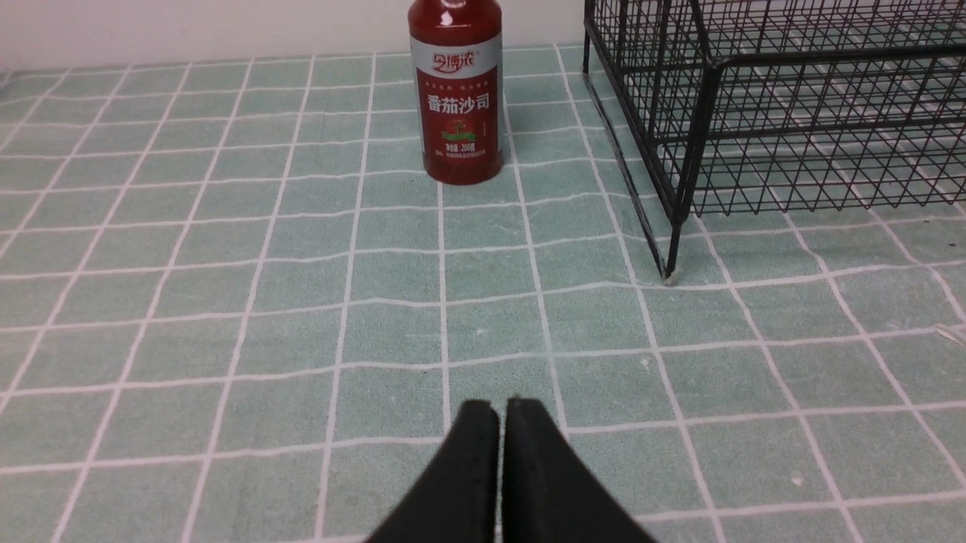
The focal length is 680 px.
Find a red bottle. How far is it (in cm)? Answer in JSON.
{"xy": [456, 105], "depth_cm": 37.5}
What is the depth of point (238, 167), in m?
0.429
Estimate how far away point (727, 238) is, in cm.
36.4
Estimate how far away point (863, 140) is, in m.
0.435
